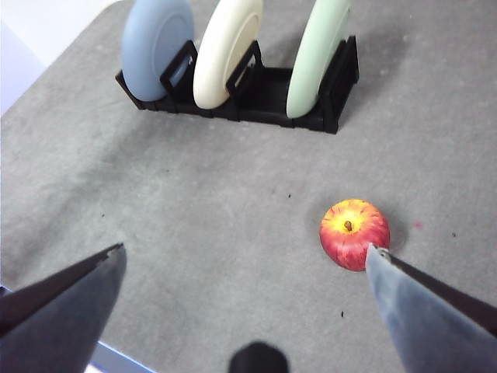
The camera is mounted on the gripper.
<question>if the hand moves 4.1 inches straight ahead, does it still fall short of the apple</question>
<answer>yep</answer>
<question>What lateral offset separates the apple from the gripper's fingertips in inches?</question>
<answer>4.0 inches to the right</answer>
